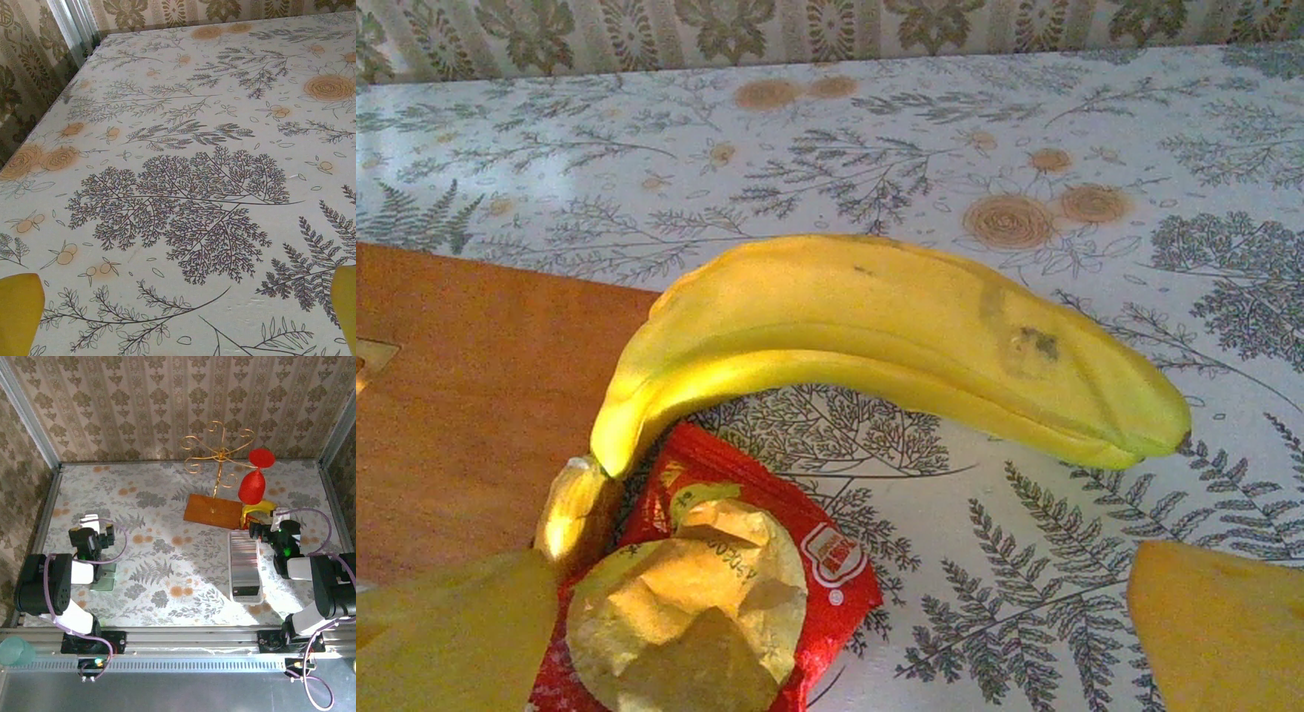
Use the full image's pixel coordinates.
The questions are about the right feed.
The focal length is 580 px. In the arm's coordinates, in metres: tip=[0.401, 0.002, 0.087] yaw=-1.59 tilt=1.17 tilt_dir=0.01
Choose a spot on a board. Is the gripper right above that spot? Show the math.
Board: at (460, 415)
Where the gripper would land: (859, 682)
Error right in the image ≈ -0.127 m
Error up in the image ≈ 0.077 m
Image right, in the arm's axes = (cos(yaw), sin(yaw)) = (cos(-1.59), sin(-1.59)) = (-0.019, -1.000)
Image up, in the arm's axes = (-sin(yaw), cos(yaw)) = (1.000, -0.019)
Move = error right × image right + error up × image up = -0.127 × (-0.019, -1.000) + 0.077 × (1.000, -0.019) = (0.079, 0.126) m
Goal = tip + move = (0.401, 0.002) + (0.079, 0.126) = (0.480, 0.128) m
Length of the move = √(0.079² + 0.126²) = 0.149 m
Lined up (within 0.02 m)? 0.149 ≥ 0.02, so no
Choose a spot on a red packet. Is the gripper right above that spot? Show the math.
Red packet: at (830, 557)
Where the gripper would land: (859, 682)
Error right in the image ≈ -0.005 m
Error up in the image ≈ 0.025 m
Image right, in the arm's axes = (cos(yaw), sin(yaw)) = (cos(-1.59), sin(-1.59)) = (-0.019, -1.000)
Image up, in the arm's axes = (-sin(yaw), cos(yaw)) = (1.000, -0.019)
Move = error right × image right + error up × image up = -0.005 × (-0.019, -1.000) + 0.025 × (1.000, -0.019) = (0.025, 0.005) m
Goal = tip + move = (0.401, 0.002) + (0.025, 0.005) = (0.426, 0.007) m
Length of the move = √(0.025² + 0.005²) = 0.025 m
Lined up (within 0.02 m)? 0.025 ≥ 0.02, so no
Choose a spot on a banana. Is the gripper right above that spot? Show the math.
Banana: at (875, 334)
Where the gripper would land: (859, 682)
Error right in the image ≈ 0.009 m
Error up in the image ≈ 0.074 m
Image right, in the arm's axes = (cos(yaw), sin(yaw)) = (cos(-1.59), sin(-1.59)) = (-0.019, -1.000)
Image up, in the arm's axes = (-sin(yaw), cos(yaw)) = (1.000, -0.019)
Move = error right × image right + error up × image up = 0.009 × (-0.019, -1.000) + 0.074 × (1.000, -0.019) = (0.074, -0.010) m
Goal = tip + move = (0.401, 0.002) + (0.074, -0.010) = (0.475, -0.008) m
Length of the move = √(0.074² + (-0.010)²) = 0.075 m
Lined up (within 0.02 m)? 0.075 ≥ 0.02, so no
